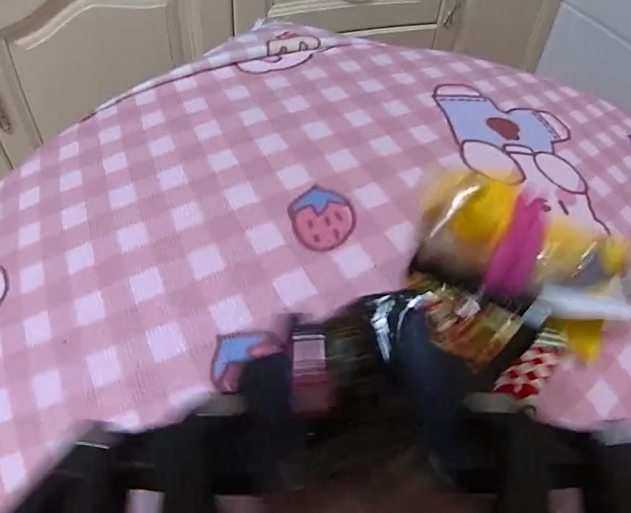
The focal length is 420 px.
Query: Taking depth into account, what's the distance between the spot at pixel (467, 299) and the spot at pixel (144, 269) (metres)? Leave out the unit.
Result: 0.113
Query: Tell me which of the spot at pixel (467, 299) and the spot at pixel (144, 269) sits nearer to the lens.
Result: spot at pixel (467, 299)
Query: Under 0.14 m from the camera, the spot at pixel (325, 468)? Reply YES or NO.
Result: YES.
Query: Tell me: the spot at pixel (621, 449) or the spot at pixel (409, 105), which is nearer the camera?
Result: spot at pixel (621, 449)
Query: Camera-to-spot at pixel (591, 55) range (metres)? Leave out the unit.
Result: 0.763
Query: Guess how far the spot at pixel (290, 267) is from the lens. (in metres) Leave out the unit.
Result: 0.151
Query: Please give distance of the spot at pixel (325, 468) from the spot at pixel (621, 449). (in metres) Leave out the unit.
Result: 0.076
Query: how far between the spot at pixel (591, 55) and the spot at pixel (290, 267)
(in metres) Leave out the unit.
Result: 1.033
